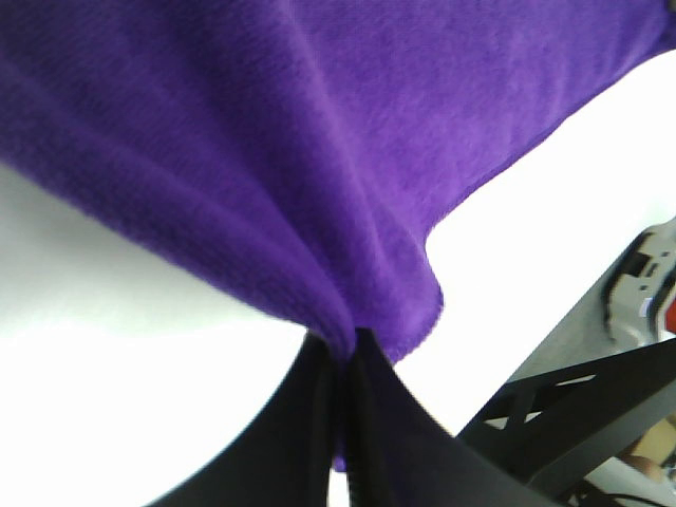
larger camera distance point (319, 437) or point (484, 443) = Point (484, 443)
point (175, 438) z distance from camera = 149 millimetres
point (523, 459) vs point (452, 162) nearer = Point (452, 162)
